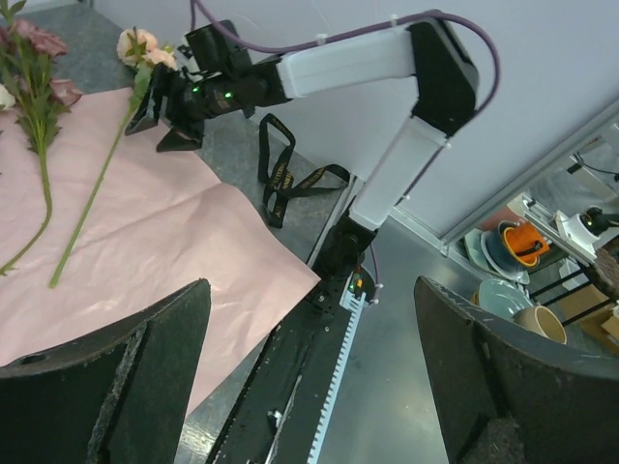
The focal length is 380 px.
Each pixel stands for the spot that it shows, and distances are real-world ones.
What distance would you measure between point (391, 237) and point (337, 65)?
0.491m

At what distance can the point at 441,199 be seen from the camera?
89.9 cm

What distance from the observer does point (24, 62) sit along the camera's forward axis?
570 mm

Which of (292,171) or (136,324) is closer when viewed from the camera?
(136,324)

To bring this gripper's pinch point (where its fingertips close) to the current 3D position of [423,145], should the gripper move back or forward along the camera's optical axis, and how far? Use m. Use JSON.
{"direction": "forward", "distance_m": 0.330}

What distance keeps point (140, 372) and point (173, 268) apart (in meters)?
0.498

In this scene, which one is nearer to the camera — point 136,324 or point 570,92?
point 136,324

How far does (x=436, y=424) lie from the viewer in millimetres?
633

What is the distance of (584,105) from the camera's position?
684 millimetres

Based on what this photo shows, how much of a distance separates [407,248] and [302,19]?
1.753ft

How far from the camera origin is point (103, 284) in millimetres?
499

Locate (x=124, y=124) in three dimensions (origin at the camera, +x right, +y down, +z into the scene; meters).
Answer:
(-0.340, -0.196, 0.669)

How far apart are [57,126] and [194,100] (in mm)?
236

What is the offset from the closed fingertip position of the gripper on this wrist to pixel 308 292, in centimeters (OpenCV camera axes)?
(-1.0, 8.2, 50.0)

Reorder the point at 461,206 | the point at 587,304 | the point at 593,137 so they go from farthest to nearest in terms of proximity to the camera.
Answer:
the point at 587,304 > the point at 461,206 > the point at 593,137

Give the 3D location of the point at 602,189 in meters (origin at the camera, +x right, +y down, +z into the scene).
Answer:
(0.669, -0.102, 0.871)

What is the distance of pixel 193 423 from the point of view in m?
0.461

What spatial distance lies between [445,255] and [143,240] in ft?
2.270

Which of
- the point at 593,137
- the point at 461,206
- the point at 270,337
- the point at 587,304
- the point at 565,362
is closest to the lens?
the point at 565,362

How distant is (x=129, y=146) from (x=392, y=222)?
58.1 centimetres

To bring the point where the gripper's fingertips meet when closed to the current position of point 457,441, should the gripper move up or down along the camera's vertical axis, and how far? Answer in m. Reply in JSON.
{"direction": "down", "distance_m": 0.038}

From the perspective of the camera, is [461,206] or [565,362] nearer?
[565,362]

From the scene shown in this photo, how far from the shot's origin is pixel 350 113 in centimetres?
83.0

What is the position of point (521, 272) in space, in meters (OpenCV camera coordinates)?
(0.543, 0.100, 0.985)

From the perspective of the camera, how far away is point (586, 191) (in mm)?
1413

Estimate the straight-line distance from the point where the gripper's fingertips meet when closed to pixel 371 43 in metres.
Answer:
0.372

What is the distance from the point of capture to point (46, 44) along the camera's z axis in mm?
595
